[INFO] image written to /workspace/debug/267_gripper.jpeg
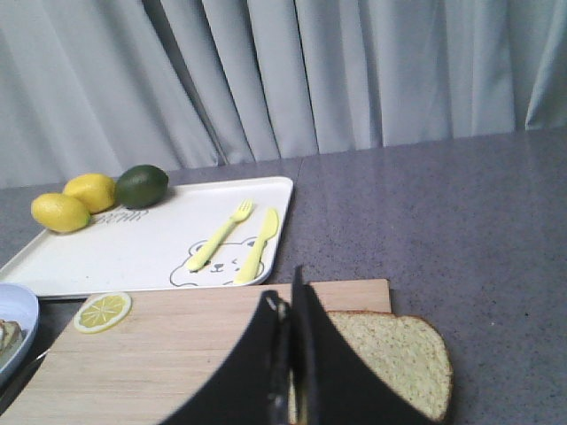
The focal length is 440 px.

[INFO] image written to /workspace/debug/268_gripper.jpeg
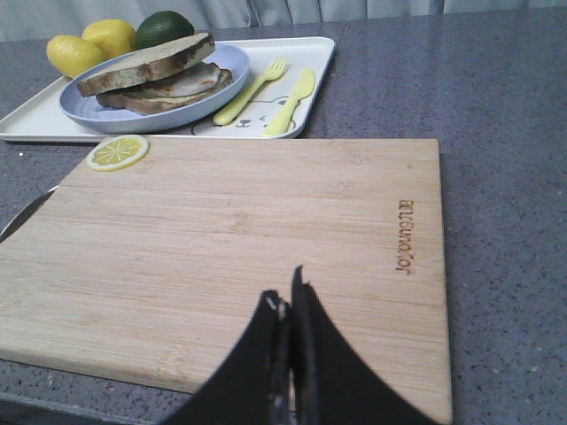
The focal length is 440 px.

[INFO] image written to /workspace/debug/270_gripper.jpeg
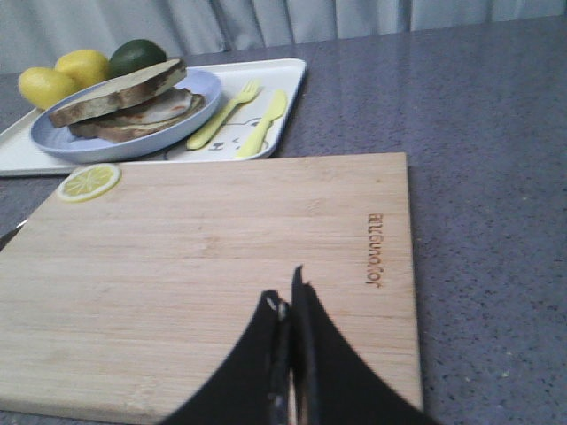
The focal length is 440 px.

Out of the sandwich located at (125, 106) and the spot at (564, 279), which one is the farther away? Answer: sandwich located at (125, 106)
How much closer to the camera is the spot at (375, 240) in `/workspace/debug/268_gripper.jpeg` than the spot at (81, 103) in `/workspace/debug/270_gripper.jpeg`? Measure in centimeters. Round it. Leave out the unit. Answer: 19
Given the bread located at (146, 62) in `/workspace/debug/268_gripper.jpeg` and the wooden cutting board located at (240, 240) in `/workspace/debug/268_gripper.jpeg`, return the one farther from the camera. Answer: bread
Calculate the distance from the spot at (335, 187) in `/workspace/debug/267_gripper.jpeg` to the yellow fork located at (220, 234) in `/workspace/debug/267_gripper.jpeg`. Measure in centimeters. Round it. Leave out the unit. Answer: 19
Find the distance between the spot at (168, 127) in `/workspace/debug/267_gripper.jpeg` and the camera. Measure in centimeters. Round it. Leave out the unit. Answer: 82
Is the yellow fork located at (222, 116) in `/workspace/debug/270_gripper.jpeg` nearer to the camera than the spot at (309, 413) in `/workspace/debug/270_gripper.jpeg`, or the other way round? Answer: spot at (309, 413) in `/workspace/debug/270_gripper.jpeg`
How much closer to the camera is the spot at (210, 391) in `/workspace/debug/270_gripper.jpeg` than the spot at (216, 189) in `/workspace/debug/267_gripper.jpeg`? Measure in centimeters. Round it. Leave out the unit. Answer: 64
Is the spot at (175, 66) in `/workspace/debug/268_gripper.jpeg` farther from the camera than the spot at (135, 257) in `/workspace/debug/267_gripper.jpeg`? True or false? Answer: false
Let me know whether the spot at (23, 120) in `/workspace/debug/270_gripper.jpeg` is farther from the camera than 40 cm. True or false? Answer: true
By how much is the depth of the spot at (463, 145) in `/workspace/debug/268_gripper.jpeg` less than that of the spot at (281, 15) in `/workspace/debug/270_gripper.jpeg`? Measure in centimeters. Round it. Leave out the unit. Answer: 31
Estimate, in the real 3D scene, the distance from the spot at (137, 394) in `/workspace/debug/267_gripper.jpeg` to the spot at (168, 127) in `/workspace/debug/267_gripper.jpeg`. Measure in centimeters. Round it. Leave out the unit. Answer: 55
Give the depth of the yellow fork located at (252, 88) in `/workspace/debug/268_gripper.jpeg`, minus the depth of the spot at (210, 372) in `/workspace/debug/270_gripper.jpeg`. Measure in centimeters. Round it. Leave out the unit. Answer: 28
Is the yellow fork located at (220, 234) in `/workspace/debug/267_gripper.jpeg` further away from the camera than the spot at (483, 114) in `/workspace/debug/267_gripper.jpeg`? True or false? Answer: false
